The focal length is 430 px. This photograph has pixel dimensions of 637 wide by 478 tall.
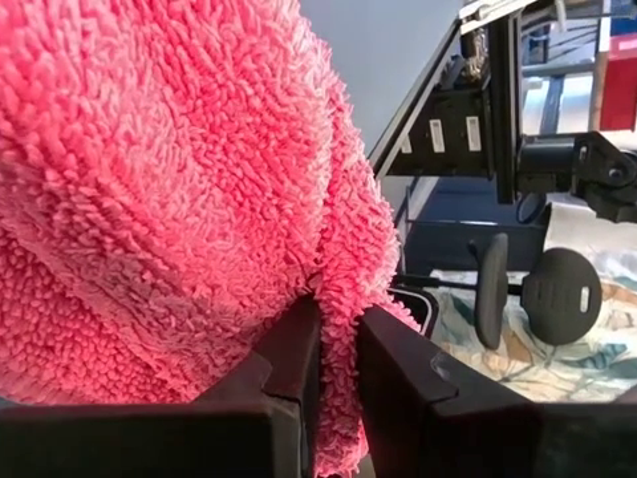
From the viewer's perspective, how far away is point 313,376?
0.076 meters

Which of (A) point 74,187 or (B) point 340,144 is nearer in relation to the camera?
(A) point 74,187

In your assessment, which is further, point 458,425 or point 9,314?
point 9,314

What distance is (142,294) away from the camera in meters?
0.085

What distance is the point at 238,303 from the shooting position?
9.4 cm

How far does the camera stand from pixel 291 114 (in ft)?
0.285

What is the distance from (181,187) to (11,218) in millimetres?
29

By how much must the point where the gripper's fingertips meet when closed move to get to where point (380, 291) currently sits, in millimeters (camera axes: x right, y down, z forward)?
(10, -8, -9)

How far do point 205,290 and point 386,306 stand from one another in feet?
0.137

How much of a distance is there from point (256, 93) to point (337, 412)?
0.071m

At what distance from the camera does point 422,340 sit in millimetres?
79

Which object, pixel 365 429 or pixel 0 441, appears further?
pixel 365 429

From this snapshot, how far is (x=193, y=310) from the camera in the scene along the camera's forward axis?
9.0cm

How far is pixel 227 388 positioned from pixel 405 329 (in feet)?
0.124

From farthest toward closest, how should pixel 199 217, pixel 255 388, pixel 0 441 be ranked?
pixel 199 217, pixel 255 388, pixel 0 441

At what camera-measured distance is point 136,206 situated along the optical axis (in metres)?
0.074

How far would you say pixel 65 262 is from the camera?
0.253ft

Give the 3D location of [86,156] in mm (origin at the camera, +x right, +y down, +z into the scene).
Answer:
(-37, -13, 67)

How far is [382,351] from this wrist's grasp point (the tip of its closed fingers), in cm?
3.4

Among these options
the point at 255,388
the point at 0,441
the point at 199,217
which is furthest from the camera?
the point at 199,217

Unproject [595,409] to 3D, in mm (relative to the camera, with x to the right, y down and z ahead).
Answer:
(23, 14, 36)

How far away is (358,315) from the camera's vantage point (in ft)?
0.306

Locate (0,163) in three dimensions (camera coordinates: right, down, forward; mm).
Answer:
(-48, -11, 62)

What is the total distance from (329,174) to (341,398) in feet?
0.164

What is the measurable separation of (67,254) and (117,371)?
1.40 inches
